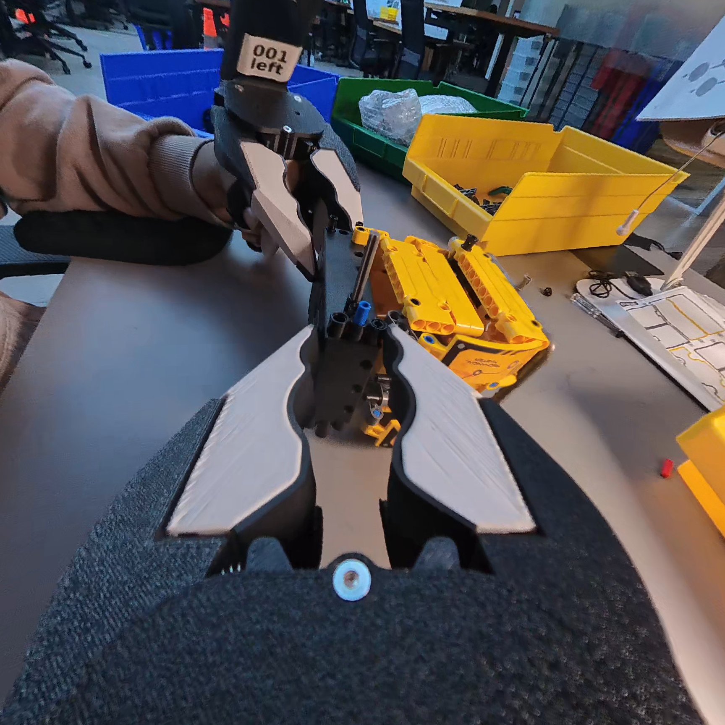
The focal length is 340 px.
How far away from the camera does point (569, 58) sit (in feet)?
14.22

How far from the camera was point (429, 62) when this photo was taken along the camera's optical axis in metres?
3.40

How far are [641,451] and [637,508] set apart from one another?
5.2 cm

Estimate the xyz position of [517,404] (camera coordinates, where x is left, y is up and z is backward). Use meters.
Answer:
(-0.119, -0.033, -0.263)

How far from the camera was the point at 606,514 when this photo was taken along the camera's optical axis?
0.21 m

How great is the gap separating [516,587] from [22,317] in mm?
369

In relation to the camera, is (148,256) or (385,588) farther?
(148,256)

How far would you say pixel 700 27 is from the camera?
3.09m

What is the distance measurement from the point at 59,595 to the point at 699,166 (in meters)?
6.36

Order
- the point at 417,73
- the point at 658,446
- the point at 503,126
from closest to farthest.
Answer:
the point at 658,446 → the point at 503,126 → the point at 417,73

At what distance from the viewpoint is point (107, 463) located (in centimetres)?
18.4

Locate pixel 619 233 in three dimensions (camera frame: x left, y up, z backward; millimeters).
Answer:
(-254, 128, -340)

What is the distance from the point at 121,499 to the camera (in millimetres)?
66

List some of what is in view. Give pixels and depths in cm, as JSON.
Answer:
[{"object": "grey table", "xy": [149, 328], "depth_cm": 25.6}]

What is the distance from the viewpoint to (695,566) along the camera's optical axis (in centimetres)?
19.8

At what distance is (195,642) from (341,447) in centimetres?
17.0

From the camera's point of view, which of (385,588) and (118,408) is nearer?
(385,588)

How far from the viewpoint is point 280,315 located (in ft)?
0.95
